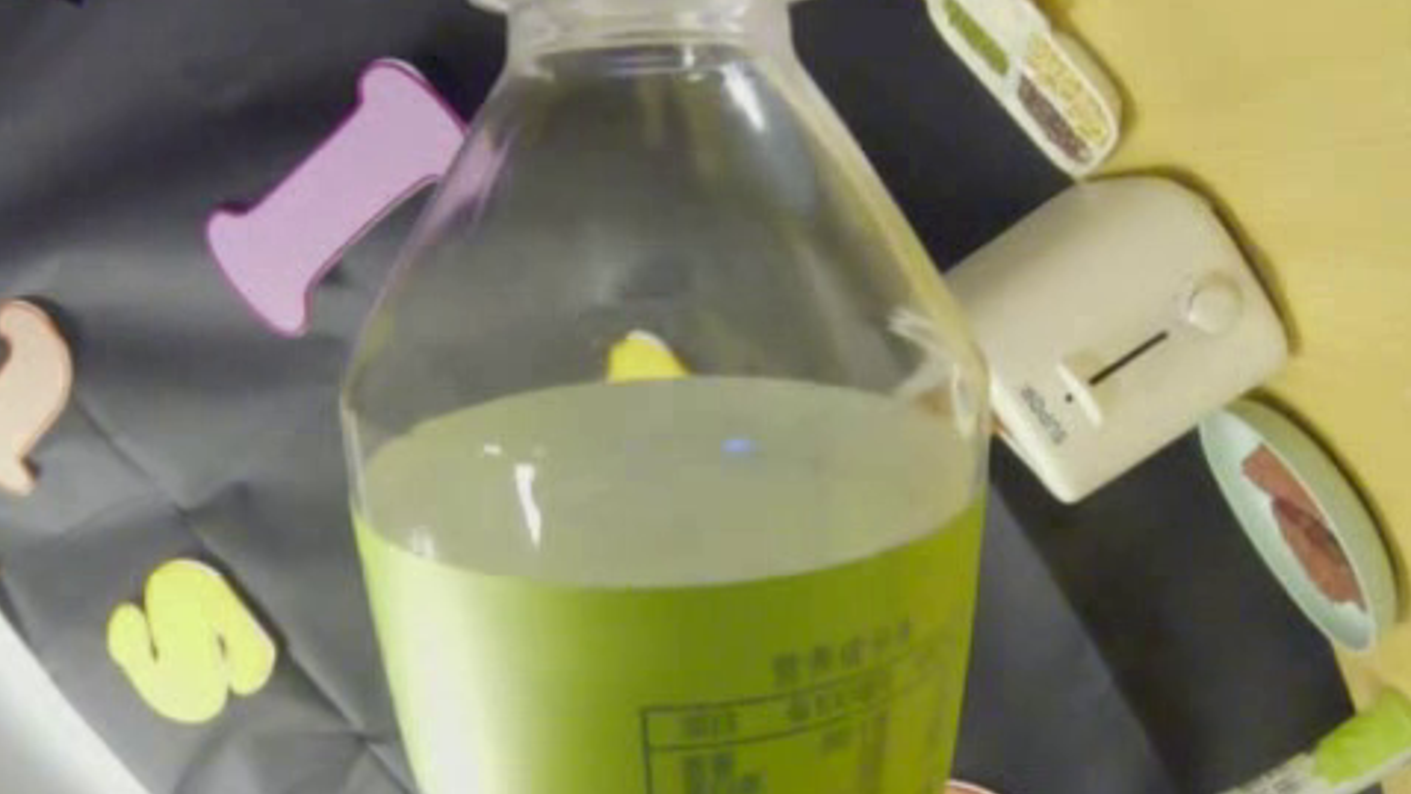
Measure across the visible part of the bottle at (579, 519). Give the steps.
Actual size ~ 5.7 cm
Opposite edges: (361, 545), (980, 472)
Size in the image = sqrt((980 - 361)**2 + (545 - 472)**2) = 623 px
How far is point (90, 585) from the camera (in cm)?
97.4
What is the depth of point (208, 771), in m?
1.04
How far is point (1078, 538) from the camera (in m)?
0.77
